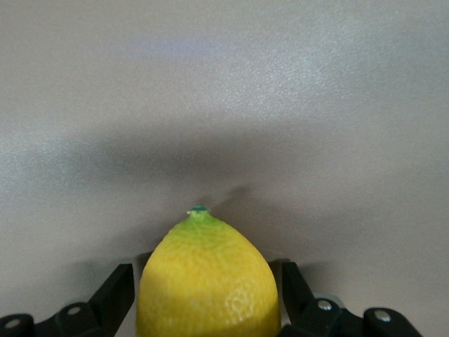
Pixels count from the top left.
Prompt: Looking at this frame, how far are the fingertips from the lemon?
Response: 61 mm

